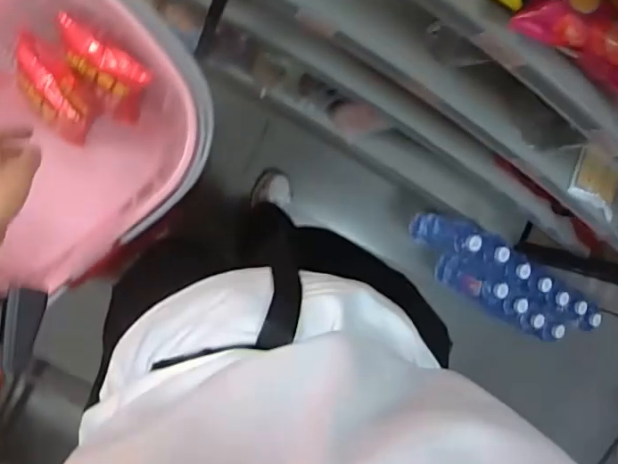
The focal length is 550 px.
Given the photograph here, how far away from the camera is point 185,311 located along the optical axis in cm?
42.1

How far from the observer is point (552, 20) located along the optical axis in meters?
0.453

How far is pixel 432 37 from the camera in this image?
692mm

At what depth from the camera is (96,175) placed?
2.374 feet

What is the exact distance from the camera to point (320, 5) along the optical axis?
657 millimetres

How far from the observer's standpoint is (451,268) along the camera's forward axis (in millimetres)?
1438

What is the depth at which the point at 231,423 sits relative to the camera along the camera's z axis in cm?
23.7

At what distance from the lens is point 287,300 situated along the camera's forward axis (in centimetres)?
38.4
